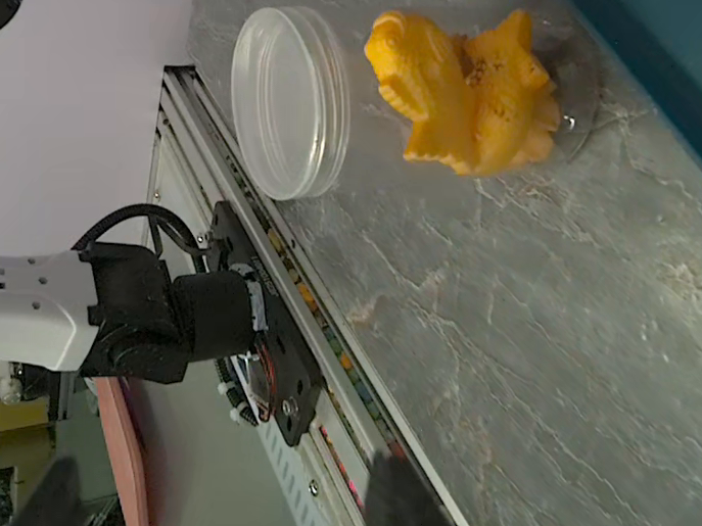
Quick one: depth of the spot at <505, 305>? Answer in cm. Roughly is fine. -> 34
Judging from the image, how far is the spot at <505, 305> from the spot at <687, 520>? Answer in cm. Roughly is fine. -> 9
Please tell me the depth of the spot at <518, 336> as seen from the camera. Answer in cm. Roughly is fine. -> 33
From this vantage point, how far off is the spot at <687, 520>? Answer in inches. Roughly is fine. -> 11
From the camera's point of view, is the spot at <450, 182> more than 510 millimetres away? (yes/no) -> No.
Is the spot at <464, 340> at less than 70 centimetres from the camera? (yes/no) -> Yes.
